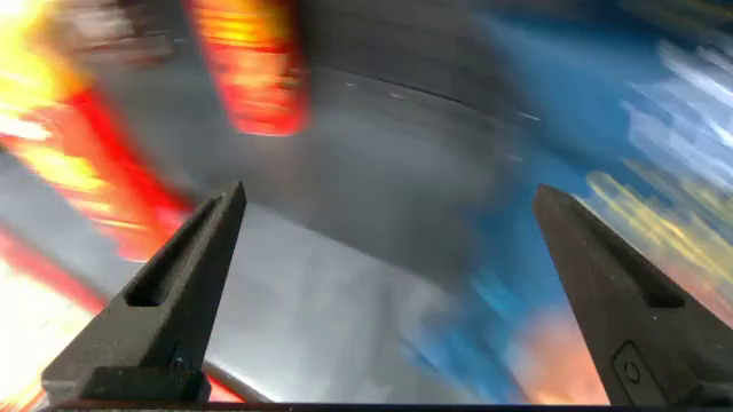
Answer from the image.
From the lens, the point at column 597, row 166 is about 197mm away.
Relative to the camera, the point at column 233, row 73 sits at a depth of 364mm.
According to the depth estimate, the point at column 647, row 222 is 192mm from the camera.
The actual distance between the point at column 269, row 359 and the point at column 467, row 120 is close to 272mm.
